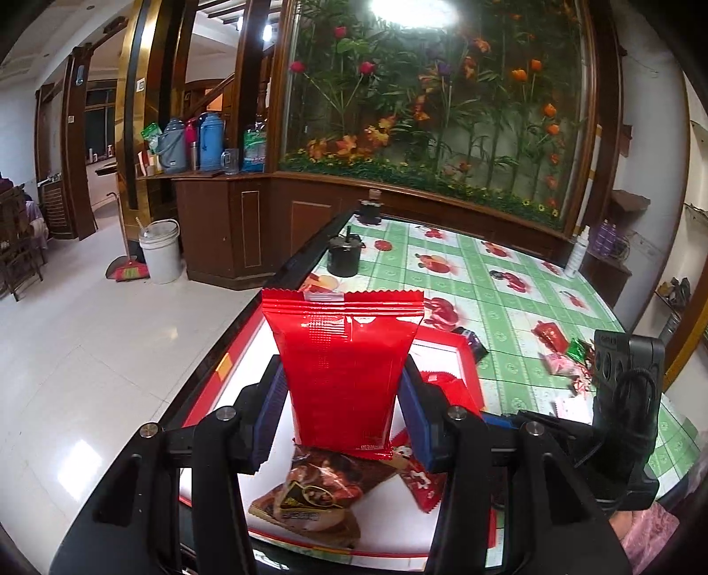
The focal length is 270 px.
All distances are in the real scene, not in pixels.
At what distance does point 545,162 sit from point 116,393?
8.362 ft

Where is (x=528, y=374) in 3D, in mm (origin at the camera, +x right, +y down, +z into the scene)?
(265, 119, 305)

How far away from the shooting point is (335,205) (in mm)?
1423

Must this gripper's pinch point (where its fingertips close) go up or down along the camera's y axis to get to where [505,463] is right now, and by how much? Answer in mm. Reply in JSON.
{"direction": "down", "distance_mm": 17}

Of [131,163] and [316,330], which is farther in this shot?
[131,163]

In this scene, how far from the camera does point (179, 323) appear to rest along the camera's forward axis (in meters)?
1.348

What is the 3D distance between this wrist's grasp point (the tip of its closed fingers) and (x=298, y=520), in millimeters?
123

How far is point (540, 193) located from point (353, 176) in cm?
110.8

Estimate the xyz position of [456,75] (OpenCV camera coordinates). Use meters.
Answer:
(0.590, -1.087, 0.968)

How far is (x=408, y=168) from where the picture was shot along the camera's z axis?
1.329 metres

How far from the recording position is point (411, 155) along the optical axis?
1.289 metres

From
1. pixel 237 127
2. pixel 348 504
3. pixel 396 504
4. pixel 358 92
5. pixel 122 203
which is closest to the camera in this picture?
pixel 348 504

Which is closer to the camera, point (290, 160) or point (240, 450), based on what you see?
point (240, 450)

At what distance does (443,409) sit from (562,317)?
1.859 feet

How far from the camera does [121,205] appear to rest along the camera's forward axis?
1.549 metres

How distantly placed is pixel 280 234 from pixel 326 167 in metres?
0.486

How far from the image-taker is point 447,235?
727mm

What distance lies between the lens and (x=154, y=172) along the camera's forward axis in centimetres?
135.7

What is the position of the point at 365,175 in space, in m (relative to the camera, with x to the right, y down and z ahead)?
(0.134, -0.610, 1.360)

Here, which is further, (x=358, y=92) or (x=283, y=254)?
(x=283, y=254)

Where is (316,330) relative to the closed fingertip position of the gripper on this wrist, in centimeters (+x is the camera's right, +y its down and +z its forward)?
(-0.9, -2.0, -3.0)

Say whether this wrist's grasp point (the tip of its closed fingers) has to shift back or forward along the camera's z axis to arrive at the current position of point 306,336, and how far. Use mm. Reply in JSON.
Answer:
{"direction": "back", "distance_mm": 30}

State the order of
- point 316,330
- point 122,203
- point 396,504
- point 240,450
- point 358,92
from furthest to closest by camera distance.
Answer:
point 122,203, point 358,92, point 396,504, point 316,330, point 240,450

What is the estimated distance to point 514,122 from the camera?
1044mm

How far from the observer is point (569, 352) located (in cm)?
32.9

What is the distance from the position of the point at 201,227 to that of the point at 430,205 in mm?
1327

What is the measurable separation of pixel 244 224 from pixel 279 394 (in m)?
1.542
